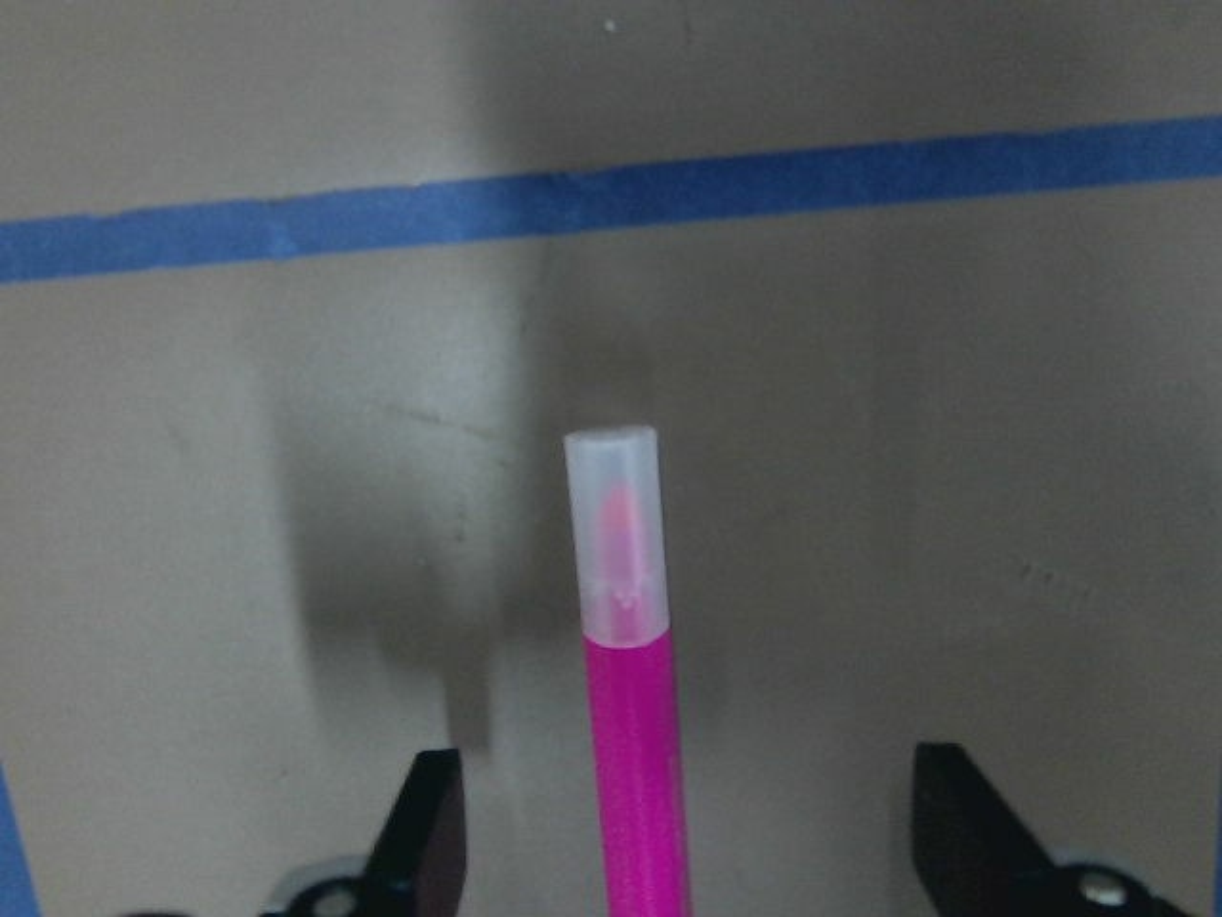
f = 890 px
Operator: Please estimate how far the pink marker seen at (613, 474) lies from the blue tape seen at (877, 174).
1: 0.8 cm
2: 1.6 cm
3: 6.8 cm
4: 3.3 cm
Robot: 3: 6.8 cm
